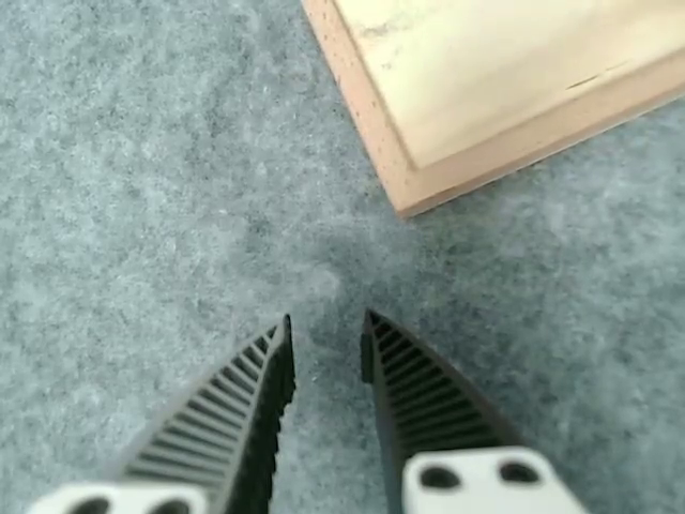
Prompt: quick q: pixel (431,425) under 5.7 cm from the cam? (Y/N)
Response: N.

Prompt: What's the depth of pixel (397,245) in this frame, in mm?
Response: Somewhere near 159 mm.

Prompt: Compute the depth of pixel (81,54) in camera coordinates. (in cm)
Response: Around 18.7 cm.

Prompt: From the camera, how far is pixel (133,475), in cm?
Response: It's roughly 8.0 cm from the lens.

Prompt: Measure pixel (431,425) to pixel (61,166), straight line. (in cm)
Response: Looks like 16.6 cm.

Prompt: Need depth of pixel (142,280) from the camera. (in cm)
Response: Somewhere near 17.4 cm.

